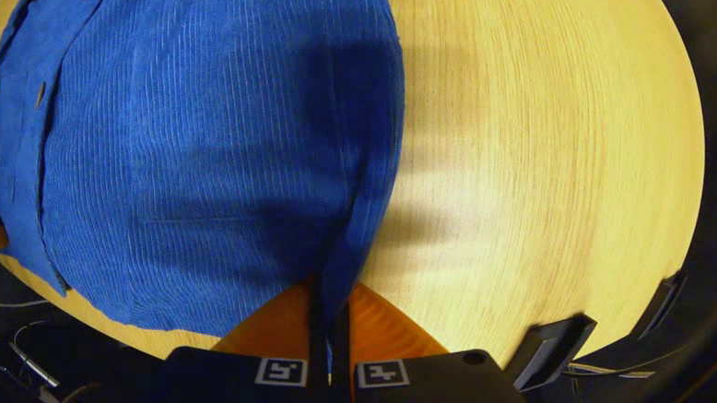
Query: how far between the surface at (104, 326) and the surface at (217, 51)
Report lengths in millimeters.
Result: 242 millimetres
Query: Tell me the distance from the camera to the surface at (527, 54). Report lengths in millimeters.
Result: 123 millimetres
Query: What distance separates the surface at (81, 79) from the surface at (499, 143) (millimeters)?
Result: 244 millimetres
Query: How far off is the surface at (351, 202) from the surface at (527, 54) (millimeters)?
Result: 131 millimetres
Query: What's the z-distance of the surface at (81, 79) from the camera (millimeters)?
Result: 104 millimetres
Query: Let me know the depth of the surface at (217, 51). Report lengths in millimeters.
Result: 113 millimetres
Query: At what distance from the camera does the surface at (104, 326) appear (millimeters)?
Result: 148 millimetres
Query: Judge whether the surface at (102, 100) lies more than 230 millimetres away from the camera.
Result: no
